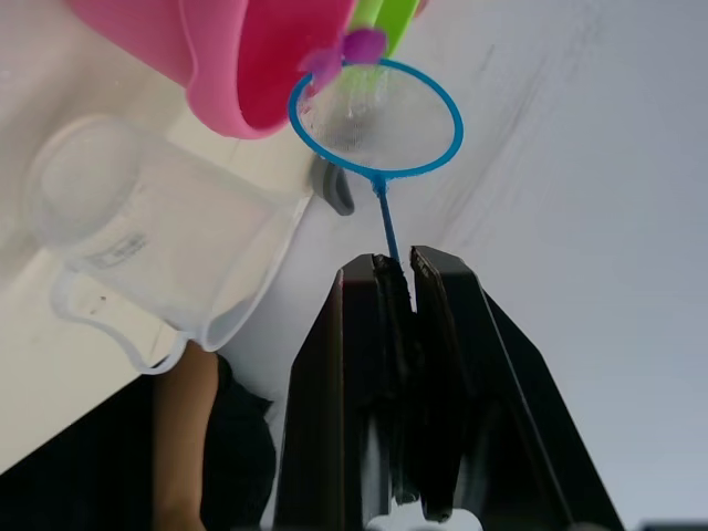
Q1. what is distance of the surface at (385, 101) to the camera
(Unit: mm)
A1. 206 millimeters

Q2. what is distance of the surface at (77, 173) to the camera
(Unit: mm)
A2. 249 millimeters

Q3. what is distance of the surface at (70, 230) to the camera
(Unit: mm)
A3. 254 millimeters

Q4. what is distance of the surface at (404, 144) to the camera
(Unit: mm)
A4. 200 millimeters

